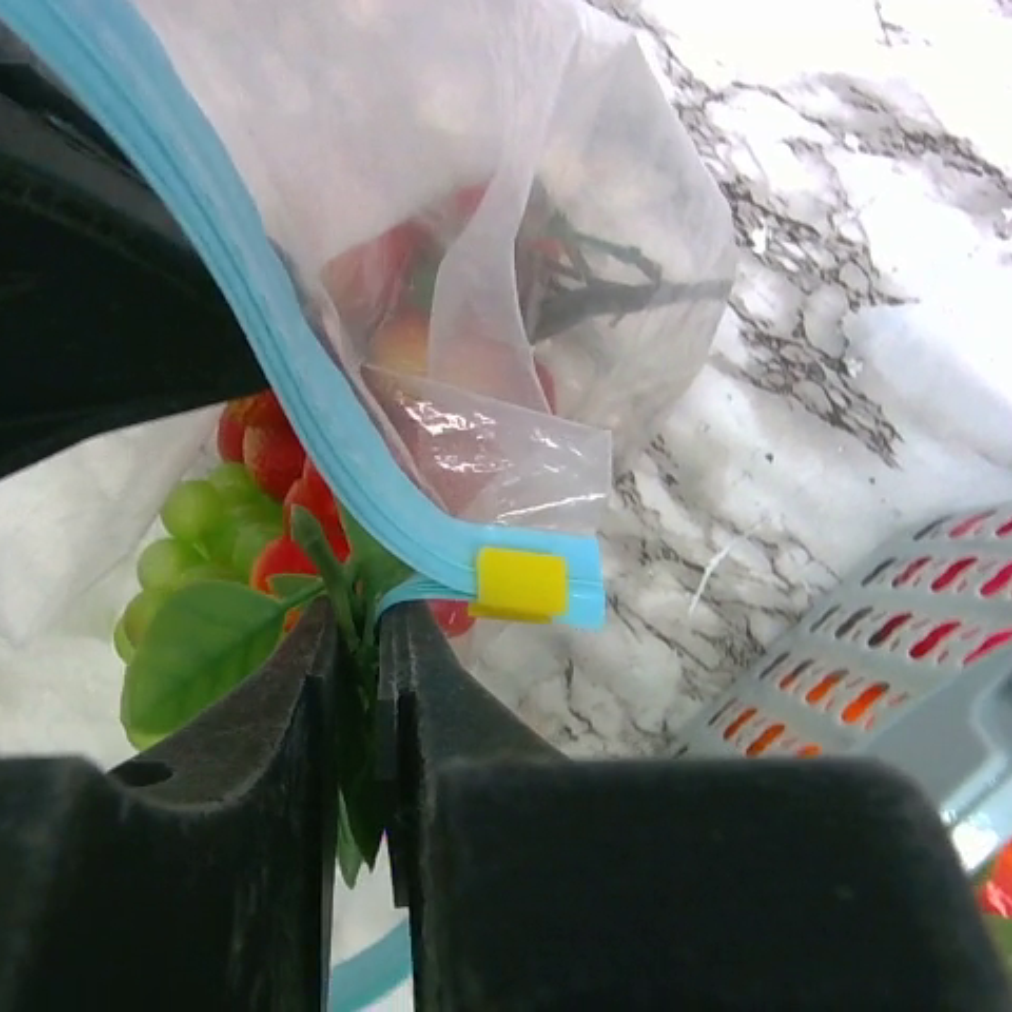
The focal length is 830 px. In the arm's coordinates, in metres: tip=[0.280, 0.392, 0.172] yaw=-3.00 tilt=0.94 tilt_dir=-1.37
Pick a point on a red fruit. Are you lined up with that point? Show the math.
Red fruit: pixel (270, 452)
Spot straight below the gripper: (411, 583)
Offset right in the image: about -0.025 m
Offset up in the image: about 0.034 m
Image right, in the arm's axes = (cos(yaw), sin(yaw)) = (cos(-3.00), sin(-3.00)) = (-0.990, -0.141)
Image up, in the arm's axes = (-sin(yaw), cos(yaw)) = (0.141, -0.990)
Move = offset right * image right + offset up * image up = -0.025 * (-0.990, -0.141) + 0.034 * (0.141, -0.990) = (0.030, -0.030) m
Target = tip + move = (0.280, 0.392) + (0.030, -0.030) = (0.310, 0.362) m
Length of the move = sqrt(0.030^2 + (-0.030)^2) = 0.042 m
Lined up (within 0.02 m)? 0.042 >= 0.02, so no
